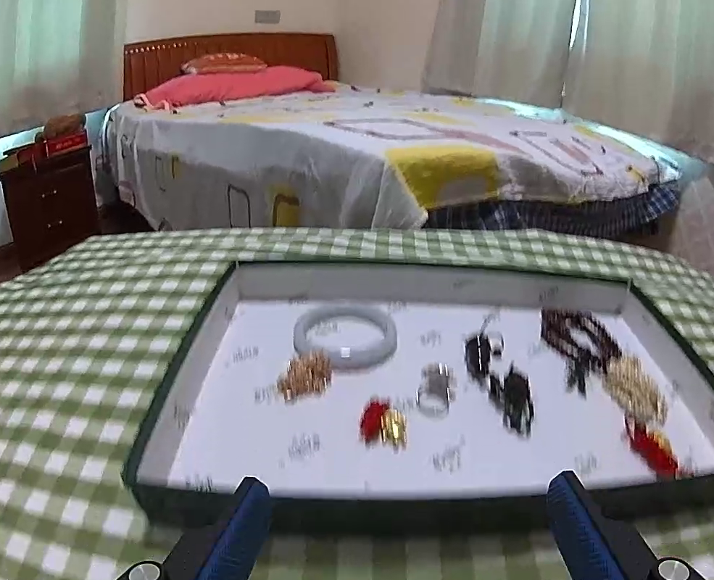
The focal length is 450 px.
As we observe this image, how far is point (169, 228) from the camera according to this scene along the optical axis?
50.88 inches

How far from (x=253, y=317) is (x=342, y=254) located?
14.1 centimetres

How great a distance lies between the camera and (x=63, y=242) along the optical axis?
174.2 cm

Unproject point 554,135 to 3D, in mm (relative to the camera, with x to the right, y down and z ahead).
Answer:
(550, -472, 1152)

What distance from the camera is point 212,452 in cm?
20.9

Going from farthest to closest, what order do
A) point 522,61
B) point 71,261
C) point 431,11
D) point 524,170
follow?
point 431,11 → point 522,61 → point 524,170 → point 71,261

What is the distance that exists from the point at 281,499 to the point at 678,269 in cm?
60.4

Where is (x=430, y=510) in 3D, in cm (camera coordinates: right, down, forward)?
(2.7, 8.4, 15.4)

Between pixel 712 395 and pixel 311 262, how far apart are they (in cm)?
30.0

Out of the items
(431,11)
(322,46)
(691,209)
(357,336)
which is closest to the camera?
(357,336)

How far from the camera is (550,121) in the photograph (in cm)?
158.3

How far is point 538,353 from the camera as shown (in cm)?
28.8

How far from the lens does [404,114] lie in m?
1.082

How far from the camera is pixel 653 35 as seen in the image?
3.906ft

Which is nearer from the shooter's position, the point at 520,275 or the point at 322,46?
the point at 520,275

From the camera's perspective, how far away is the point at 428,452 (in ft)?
0.693

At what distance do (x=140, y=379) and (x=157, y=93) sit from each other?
6.684ft

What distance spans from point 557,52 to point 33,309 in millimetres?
1947

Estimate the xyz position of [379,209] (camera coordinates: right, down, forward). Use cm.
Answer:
(2.7, -10.5, 56.9)

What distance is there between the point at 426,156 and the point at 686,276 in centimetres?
39.8

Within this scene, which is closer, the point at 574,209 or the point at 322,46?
the point at 574,209

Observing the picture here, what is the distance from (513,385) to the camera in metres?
0.247

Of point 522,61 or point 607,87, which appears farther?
point 522,61
